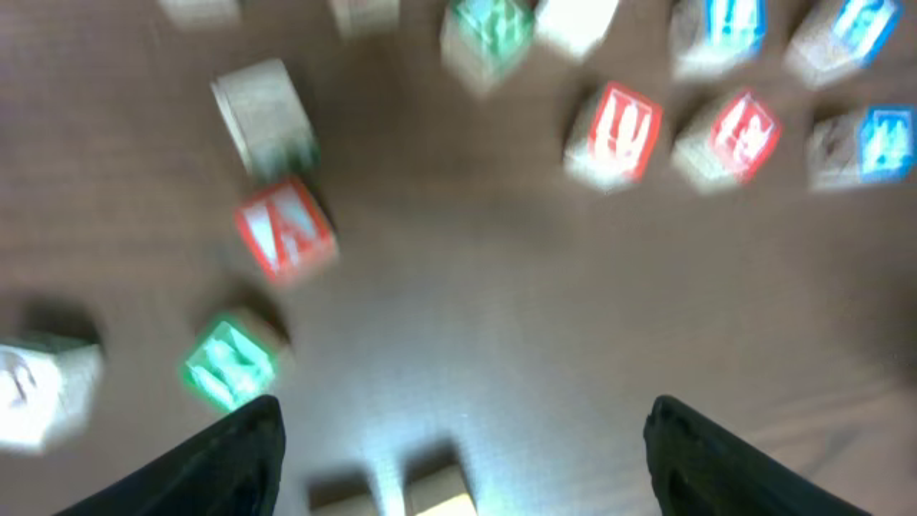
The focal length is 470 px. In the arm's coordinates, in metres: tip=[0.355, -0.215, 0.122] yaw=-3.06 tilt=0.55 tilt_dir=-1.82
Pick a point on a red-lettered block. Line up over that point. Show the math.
Red-lettered block: pixel (288, 235)
Where the gripper would land: (408, 344)
Error right in the picture ≈ -0.050 m
Error up in the picture ≈ 0.047 m
Picture right, in the arm's axes = (cos(yaw), sin(yaw)) = (cos(-3.06), sin(-3.06)) = (-0.997, -0.082)
Picture up, in the arm's axes = (-sin(yaw), cos(yaw)) = (0.082, -0.997)
Move = error right × picture right + error up × picture up = -0.050 × (-0.997, -0.082) + 0.047 × (0.082, -0.997) = (0.054, -0.043) m
Target = tip + move = (0.355, -0.215) + (0.054, -0.043) = (0.409, -0.258) m
Length of the move = √(0.054² + (-0.043)²) = 0.069 m
Already lined up (within 0.02 m)? 0.069 ≥ 0.02, so no
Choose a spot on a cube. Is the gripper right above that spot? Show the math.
Cube: pixel (619, 121)
Where the gripper would land: (408, 344)
Error right in the picture ≈ 0.092 m
Error up in the picture ≈ 0.103 m
Picture right, in the arm's axes = (cos(yaw), sin(yaw)) = (cos(-3.06), sin(-3.06)) = (-0.997, -0.082)
Picture up, in the arm's axes = (-sin(yaw), cos(yaw)) = (0.082, -0.997)
Move = error right × picture right + error up × picture up = 0.092 × (-0.997, -0.082) + 0.103 × (0.082, -0.997) = (-0.083, -0.110) m
Target = tip + move = (0.355, -0.215) + (-0.083, -0.110) = (0.272, -0.325) m
Length of the move = √((-0.083)² + (-0.110)²) = 0.138 m
Lined up (within 0.02 m)? 0.138 ≥ 0.02, so no
